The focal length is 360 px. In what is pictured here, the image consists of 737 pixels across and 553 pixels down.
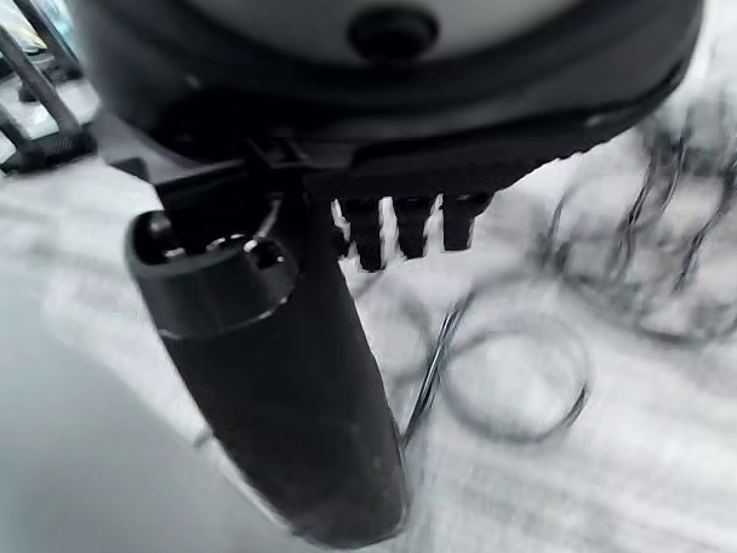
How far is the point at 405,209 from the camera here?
4.56 inches

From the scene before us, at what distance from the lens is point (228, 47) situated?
0.044m

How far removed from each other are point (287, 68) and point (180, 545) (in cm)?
30.1

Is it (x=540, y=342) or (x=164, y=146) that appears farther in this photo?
(x=540, y=342)

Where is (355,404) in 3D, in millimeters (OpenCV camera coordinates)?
(-3, 24, 68)

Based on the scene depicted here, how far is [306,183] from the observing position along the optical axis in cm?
6.3

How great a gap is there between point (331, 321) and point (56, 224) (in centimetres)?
59.4

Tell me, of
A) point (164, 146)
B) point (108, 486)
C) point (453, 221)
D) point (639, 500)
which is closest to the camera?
point (164, 146)

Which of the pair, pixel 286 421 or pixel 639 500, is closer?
pixel 286 421

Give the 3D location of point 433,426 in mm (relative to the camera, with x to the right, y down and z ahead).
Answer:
(45, 105, 256)

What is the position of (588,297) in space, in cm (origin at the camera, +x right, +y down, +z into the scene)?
(17.7, 1.7, 29.8)

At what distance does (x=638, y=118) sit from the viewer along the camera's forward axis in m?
0.059

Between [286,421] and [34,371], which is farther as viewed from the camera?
[34,371]

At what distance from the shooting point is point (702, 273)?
296mm

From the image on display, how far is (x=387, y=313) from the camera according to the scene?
0.321m

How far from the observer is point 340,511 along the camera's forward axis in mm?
79

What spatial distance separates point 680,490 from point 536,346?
11.4 cm

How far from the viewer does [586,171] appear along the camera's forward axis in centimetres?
39.5

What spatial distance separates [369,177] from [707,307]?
1.102 ft

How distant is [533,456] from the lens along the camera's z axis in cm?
23.7

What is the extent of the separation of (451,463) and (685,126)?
45.6 centimetres

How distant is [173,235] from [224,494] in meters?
0.259

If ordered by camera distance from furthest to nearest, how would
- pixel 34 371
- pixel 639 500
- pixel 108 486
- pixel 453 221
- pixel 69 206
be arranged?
pixel 69 206 > pixel 34 371 > pixel 108 486 > pixel 639 500 > pixel 453 221
